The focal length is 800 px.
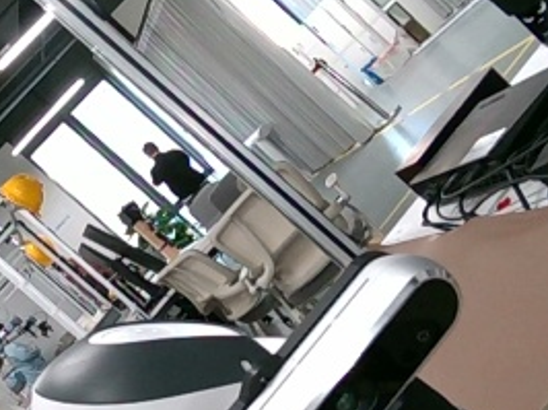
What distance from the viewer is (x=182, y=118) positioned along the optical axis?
1.342 m

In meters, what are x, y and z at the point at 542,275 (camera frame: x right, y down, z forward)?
(0.257, 0.069, 0.796)

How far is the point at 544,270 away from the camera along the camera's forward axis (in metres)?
0.800

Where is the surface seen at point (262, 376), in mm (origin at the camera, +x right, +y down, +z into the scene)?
(-3, 43, 198)

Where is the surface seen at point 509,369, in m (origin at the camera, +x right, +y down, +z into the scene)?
(0.204, 0.145, 0.708)

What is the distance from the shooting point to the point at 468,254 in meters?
0.996

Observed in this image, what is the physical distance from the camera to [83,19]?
130.8 centimetres

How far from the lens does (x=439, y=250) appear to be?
42.99 inches

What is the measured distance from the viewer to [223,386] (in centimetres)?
25.9

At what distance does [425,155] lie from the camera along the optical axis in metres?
1.344

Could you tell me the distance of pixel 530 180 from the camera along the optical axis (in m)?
0.994

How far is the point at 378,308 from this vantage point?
186 millimetres
